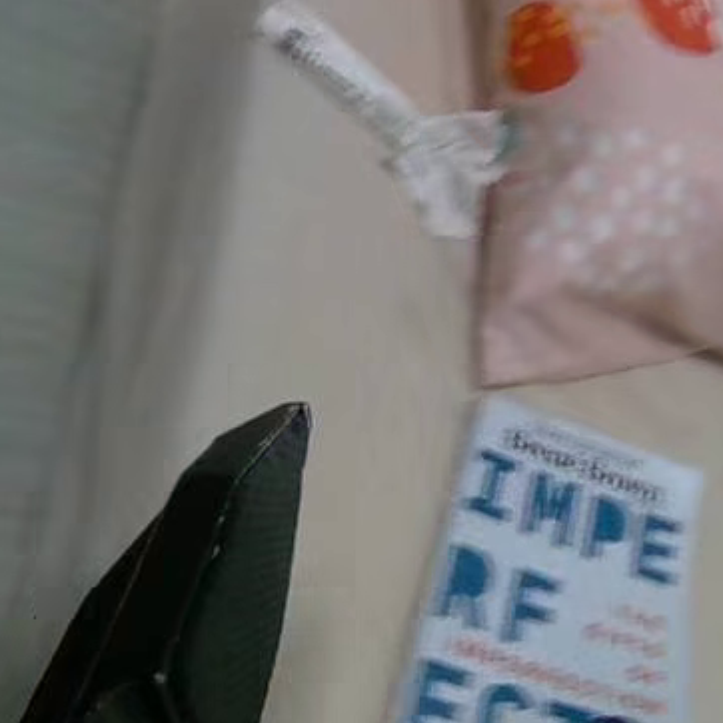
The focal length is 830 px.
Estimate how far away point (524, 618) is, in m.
0.440
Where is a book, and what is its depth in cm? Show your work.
Position in the image: (544, 642)
Edges: (434, 571), (690, 643)
Size in pixels = √((690 - 434)² + (643 - 571)²) = 266 px
True size ≈ 15.2 cm
Distance = focal length × true size / size in pixels = 830 × 15.2 / 266 = 47.4 cm
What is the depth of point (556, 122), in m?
0.529
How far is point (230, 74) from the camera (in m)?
0.523
